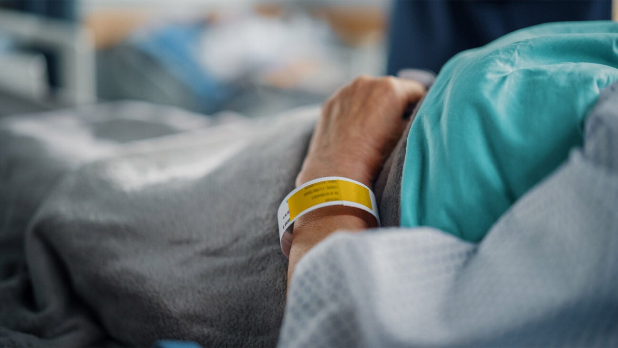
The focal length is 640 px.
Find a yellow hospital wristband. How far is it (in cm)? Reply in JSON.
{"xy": [320, 200], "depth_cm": 46.6}
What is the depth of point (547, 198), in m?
0.379
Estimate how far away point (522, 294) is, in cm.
36.5
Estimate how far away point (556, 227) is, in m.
0.372
